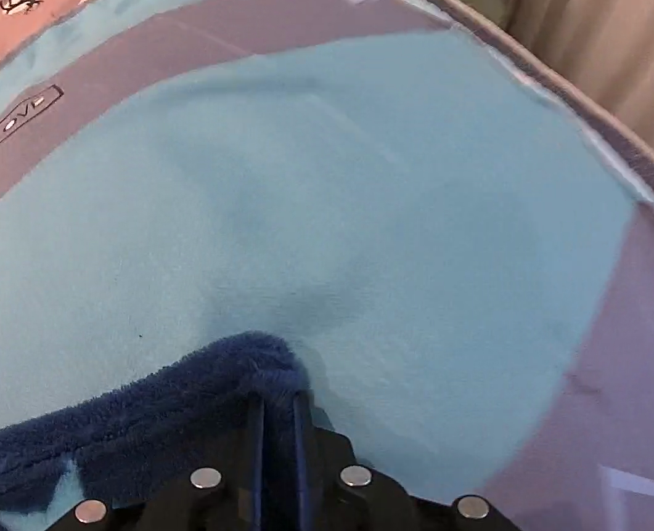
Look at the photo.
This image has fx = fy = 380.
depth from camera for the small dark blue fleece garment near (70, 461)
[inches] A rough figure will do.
It's 4 inches away.
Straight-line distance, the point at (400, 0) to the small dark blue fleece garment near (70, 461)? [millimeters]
approx 459 millimeters
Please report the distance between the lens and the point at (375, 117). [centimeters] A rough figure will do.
Approximately 19 centimeters.
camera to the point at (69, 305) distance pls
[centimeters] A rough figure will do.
Close to 12 centimeters.
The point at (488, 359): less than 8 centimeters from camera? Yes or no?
No.
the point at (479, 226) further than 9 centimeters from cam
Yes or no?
Yes.
